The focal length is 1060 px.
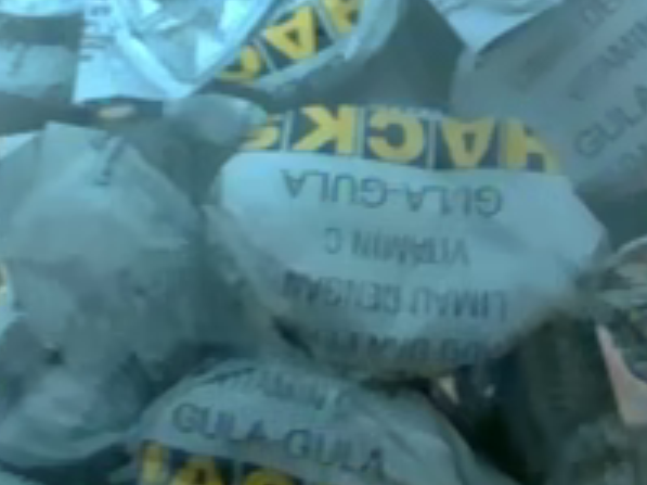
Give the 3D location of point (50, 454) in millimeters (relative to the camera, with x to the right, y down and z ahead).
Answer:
(-21, 16, 79)

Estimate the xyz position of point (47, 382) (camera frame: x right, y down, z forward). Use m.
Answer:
(-0.021, 0.010, 0.079)

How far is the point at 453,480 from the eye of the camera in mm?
75

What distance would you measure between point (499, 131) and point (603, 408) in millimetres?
21

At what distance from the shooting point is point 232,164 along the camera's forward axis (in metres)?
0.078

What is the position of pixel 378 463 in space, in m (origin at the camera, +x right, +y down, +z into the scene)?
(0.004, 0.015, 0.074)

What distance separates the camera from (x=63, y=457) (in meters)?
0.079

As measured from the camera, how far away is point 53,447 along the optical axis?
0.258ft

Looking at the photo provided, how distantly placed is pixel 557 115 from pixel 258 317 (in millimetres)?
26

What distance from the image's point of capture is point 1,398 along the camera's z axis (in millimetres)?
79

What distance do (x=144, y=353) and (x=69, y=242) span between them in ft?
0.033

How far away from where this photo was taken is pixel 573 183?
0.078m

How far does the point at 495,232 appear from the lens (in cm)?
7.6

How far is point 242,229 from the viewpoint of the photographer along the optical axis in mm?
77

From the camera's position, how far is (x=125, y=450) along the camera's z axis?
78mm

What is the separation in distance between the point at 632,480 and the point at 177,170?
0.039m
